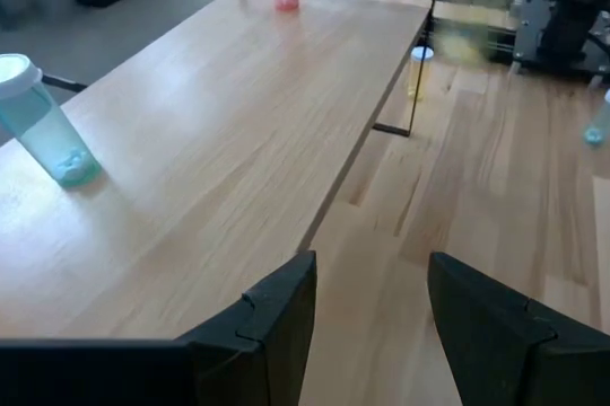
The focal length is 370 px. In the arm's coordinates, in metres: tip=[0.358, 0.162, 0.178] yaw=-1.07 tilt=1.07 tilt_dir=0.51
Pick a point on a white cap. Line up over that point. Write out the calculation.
White cap: pixel (10, 73)
Spot straight below the gripper: (374, 333)
Offset right in the picture: about -0.153 m
Offset up in the picture: about 0.088 m
Picture right, in the arm's axes = (cos(yaw), sin(yaw)) = (cos(-1.07), sin(-1.07)) = (0.480, -0.877)
Picture up, in the arm's axes = (-sin(yaw), cos(yaw)) = (0.877, 0.480)
Move = offset right * picture right + offset up * picture up = -0.153 * (0.480, -0.877) + 0.088 * (0.877, 0.480) = (0.004, 0.176) m
Goal = tip + move = (0.358, 0.162) + (0.004, 0.176) = (0.362, 0.338) m
Distance to move = sqrt(0.004^2 + 0.176^2) = 0.176 m
Already lined up (within 0.02 m)? 0.176 >= 0.02, so no
